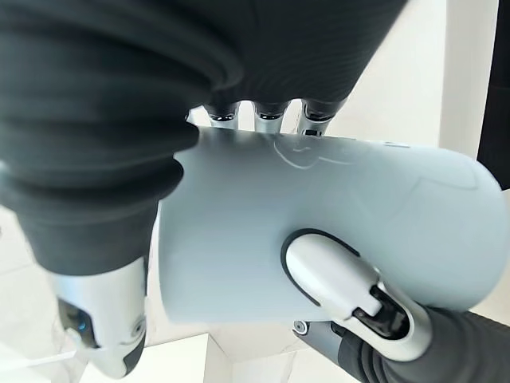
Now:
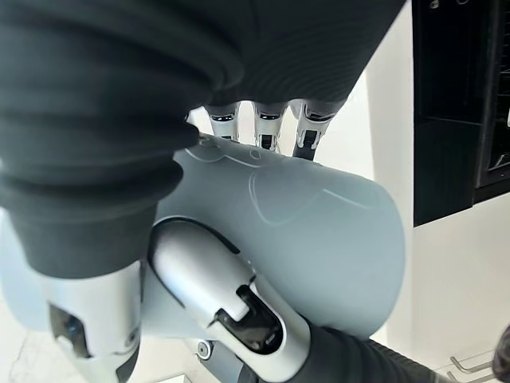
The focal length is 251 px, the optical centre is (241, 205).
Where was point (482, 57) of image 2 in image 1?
out of view
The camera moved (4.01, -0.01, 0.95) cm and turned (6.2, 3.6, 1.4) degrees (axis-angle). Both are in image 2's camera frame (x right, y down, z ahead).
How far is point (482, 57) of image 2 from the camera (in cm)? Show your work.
In image 1: out of view, so can't triangulate
Depth ~ 26.5 cm
